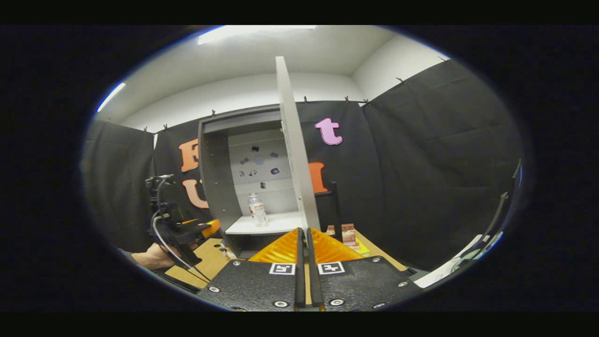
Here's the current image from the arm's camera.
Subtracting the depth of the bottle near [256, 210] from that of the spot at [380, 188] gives 5.2 in.
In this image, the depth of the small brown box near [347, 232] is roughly 9.2 in.
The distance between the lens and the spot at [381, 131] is 11.9 in.
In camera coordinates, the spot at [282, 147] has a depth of 10.2 in.
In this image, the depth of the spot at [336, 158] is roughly 12.6 in.
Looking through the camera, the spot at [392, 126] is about 10.8 in away.
